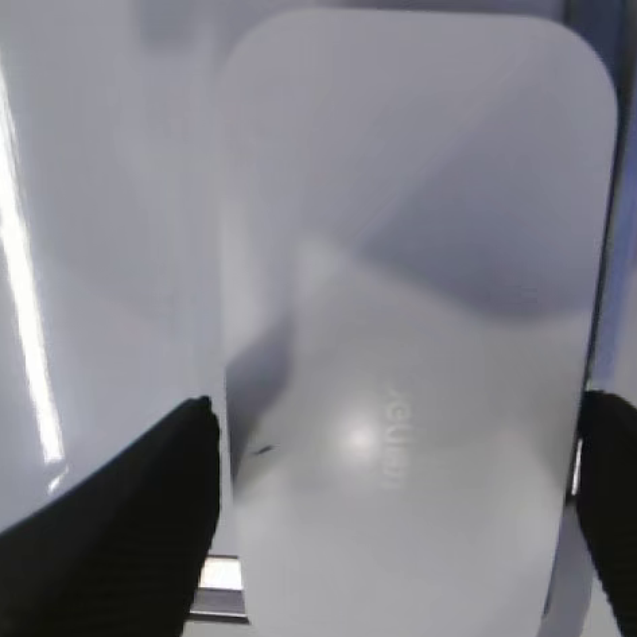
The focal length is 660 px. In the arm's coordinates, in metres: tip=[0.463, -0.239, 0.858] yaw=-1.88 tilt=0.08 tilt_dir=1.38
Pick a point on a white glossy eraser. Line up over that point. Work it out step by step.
White glossy eraser: at (412, 311)
Where the gripper would land: (395, 437)
Error right in the image: about 0.002 m
Error up in the image: about 0.026 m
Image right, in the arm's axes = (cos(yaw), sin(yaw)) = (cos(-1.88), sin(-1.88)) = (-0.304, -0.953)
Image up, in the arm's axes = (-sin(yaw), cos(yaw)) = (0.953, -0.304)
Move = error right * image right + error up * image up = 0.002 * (-0.304, -0.953) + 0.026 * (0.953, -0.304) = (0.024, -0.010) m
Target = tip + move = (0.463, -0.239) + (0.024, -0.010) = (0.487, -0.249) m
Length of the move = sqrt(0.024^2 + (-0.010)^2) = 0.026 m
Lined up before moving (within 0.02 m)? 0.026 >= 0.02, so no
